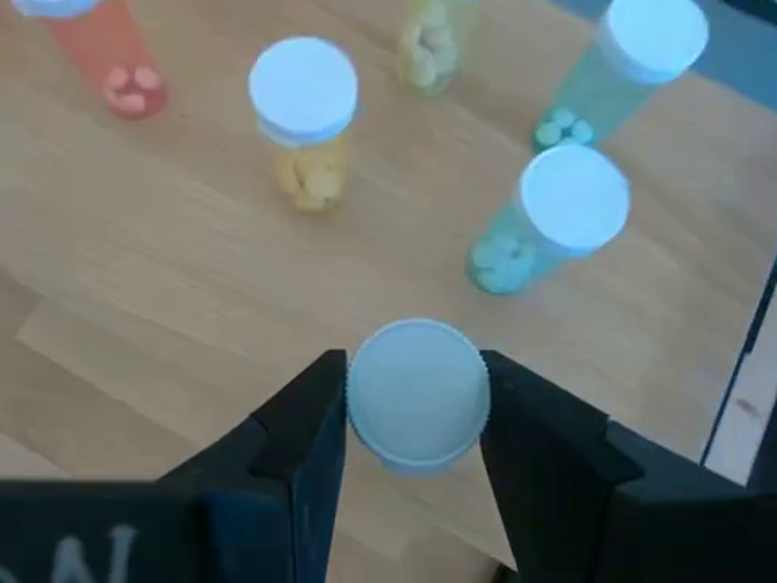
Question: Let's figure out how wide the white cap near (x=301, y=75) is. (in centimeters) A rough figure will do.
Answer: around 3 centimeters

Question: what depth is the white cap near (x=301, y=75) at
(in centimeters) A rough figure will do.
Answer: around 13 centimeters

